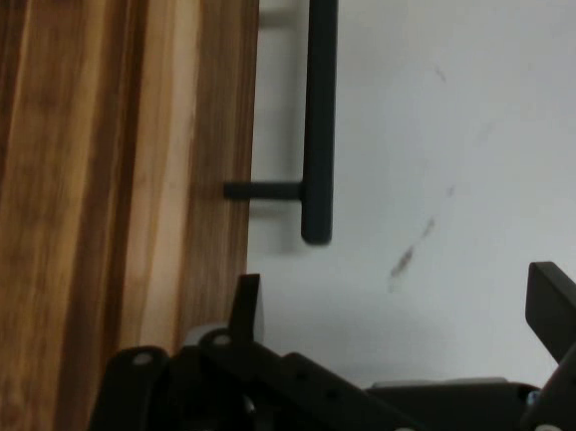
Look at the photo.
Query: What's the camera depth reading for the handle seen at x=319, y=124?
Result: About 299 mm.
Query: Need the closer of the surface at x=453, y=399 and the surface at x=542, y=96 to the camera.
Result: The surface at x=453, y=399.
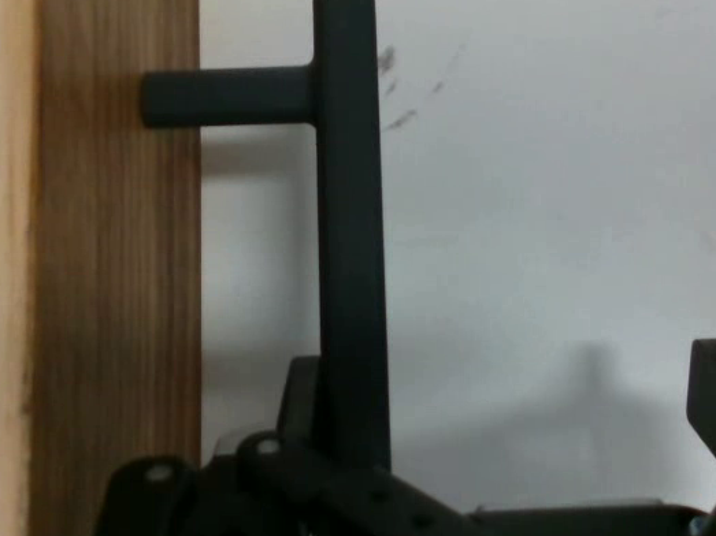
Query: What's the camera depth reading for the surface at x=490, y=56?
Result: About 255 mm.
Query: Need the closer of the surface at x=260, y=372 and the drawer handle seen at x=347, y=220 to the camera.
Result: The drawer handle seen at x=347, y=220.
